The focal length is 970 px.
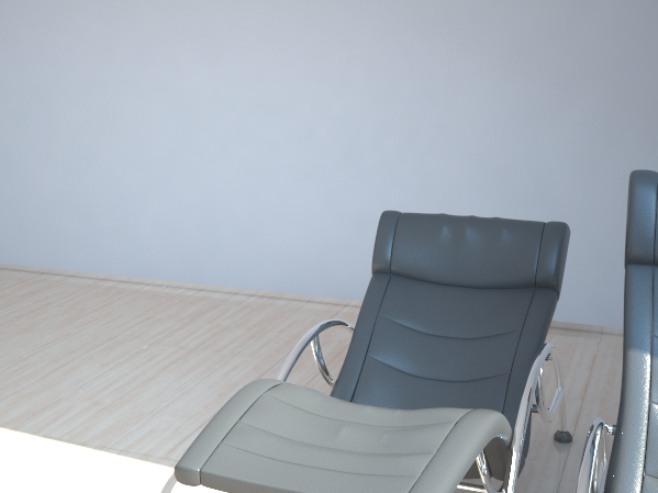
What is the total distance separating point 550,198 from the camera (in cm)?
546

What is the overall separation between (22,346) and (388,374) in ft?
8.33

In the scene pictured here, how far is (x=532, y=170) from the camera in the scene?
547 cm

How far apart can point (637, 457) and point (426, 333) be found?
3.47ft

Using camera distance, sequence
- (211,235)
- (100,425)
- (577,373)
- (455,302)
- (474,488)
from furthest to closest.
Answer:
(211,235) → (577,373) → (100,425) → (455,302) → (474,488)

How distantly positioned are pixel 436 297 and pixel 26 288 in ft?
11.6

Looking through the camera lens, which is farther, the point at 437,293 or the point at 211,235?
the point at 211,235

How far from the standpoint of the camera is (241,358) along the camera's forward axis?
16.6 feet

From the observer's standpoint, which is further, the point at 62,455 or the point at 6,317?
the point at 6,317

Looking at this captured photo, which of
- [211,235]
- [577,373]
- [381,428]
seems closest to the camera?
[381,428]

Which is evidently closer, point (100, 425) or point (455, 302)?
point (455, 302)

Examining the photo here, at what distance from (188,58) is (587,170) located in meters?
2.49

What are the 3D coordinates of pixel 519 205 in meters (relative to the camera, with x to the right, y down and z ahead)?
(1.06, -0.23, 5.53)

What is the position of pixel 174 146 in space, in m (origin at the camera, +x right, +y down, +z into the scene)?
(-0.99, -0.64, 6.19)

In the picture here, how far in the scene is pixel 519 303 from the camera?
3.65 metres

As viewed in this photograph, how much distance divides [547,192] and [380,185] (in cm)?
96

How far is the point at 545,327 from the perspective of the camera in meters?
3.53

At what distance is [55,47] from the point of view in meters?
6.33

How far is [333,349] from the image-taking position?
17.1ft

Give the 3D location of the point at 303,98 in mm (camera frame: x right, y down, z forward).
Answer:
(-152, -890, 5825)

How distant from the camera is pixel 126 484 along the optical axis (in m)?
3.67

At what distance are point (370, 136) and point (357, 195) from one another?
0.37 metres

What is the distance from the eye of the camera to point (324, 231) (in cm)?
596
